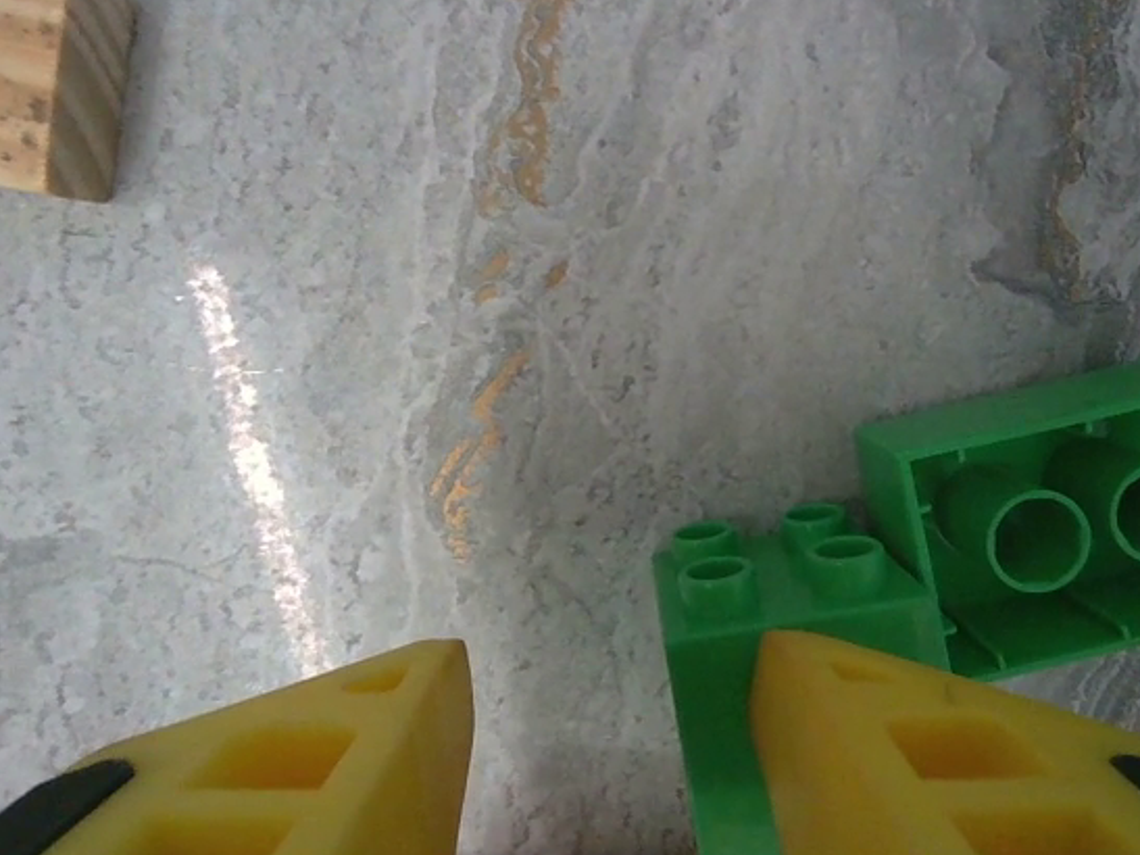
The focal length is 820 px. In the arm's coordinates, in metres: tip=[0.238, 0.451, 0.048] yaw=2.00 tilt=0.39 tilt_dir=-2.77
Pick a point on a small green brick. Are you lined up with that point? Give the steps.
Small green brick: at (778, 593)
Going straight down, the gripper lands at: (614, 587)
Error right in the image ≈ 0.020 m
Error up in the image ≈ 0.005 m
Image right, in the arm's axes = (cos(yaw), sin(yaw)) = (cos(2.00), sin(2.00)) = (-0.416, 0.909)
Image up, in the arm's axes = (-sin(yaw), cos(yaw)) = (-0.909, -0.416)
Move = error right × image right + error up × image up = 0.020 × (-0.416, 0.909) + 0.005 × (-0.909, -0.416) = (-0.013, 0.016) m
New position = tip + move = (0.238, 0.451) + (-0.013, 0.016) = (0.225, 0.467) m
Length of the move = √((-0.013)² + 0.016²) = 0.021 m
Lined up (within 0.02 m)? 0.021 ≥ 0.02, so no
